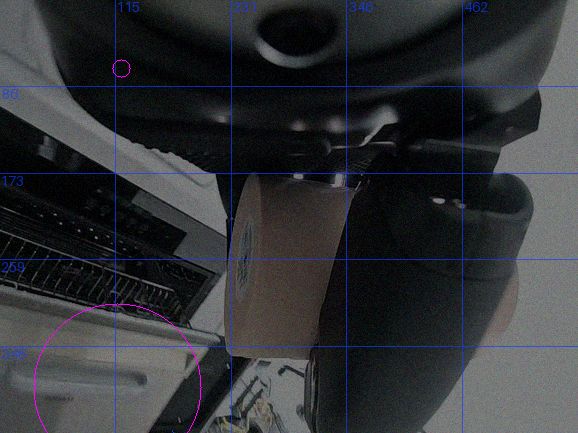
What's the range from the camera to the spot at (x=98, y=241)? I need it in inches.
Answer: 21.5 inches from the camera.
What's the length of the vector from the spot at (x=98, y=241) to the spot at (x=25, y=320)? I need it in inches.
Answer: Close to 12.2 inches.
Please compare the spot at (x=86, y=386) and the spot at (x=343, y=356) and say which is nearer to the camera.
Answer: It looks like the spot at (x=343, y=356) is nearer.
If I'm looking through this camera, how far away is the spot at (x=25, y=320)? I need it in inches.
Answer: About 10.7 inches.
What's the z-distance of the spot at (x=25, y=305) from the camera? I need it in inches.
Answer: About 10.6 inches.
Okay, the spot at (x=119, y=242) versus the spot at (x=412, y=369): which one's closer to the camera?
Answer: The spot at (x=412, y=369).
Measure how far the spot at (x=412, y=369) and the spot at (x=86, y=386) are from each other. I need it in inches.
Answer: roughly 16.3 inches
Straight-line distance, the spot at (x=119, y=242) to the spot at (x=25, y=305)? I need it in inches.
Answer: 12.5 inches or so.
